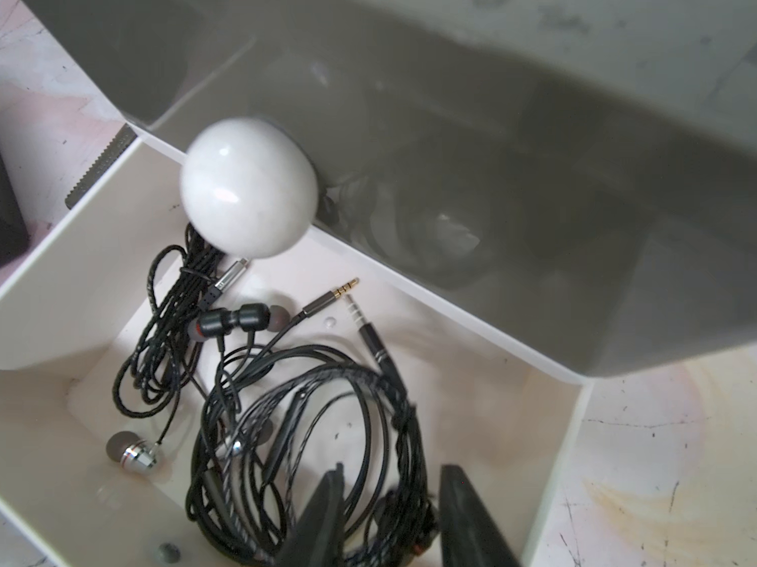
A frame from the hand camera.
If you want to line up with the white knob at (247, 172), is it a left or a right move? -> Left.
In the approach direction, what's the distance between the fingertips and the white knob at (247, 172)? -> 0.6 cm.
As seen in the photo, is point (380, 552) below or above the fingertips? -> Below.
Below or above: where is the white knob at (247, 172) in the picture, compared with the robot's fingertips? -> Above.
